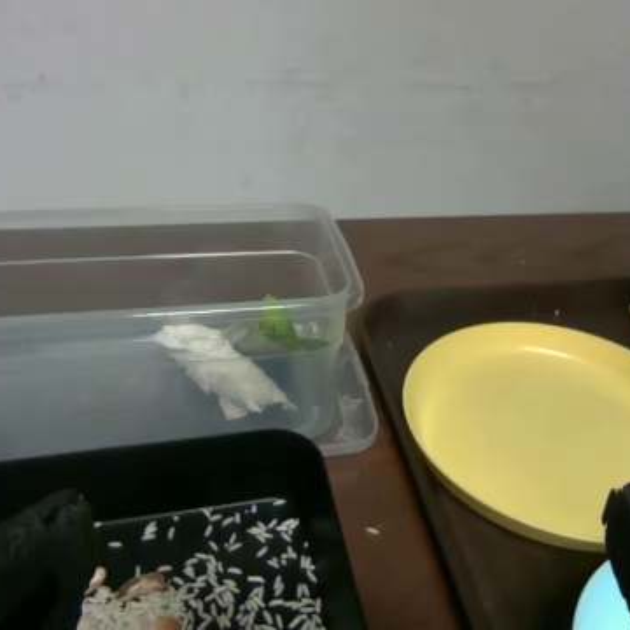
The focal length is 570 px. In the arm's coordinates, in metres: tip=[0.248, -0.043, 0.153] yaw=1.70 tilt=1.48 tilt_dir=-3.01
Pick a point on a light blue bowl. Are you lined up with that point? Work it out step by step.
Light blue bowl: at (601, 606)
Spot straight below the gripper: below the image
Gap right in the image ≈ 0.103 m
Gap up in the image ≈ 0.060 m
Image right, in the arm's axes = (cos(yaw), sin(yaw)) = (cos(1.70), sin(1.70)) = (-0.129, 0.992)
Image up, in the arm's axes = (-sin(yaw), cos(yaw)) = (-0.992, -0.129)
Move = gap right × image right + gap up × image up = 0.103 × (-0.129, 0.992) + 0.060 × (-0.992, -0.129) = (-0.073, 0.094) m
Goal = tip + move = (0.248, -0.043) + (-0.073, 0.094) = (0.175, 0.051) m
Length of the move = √((-0.073)² + 0.094²) = 0.119 m
Lined up (within 0.02 m)? 0.119 ≥ 0.02, so no
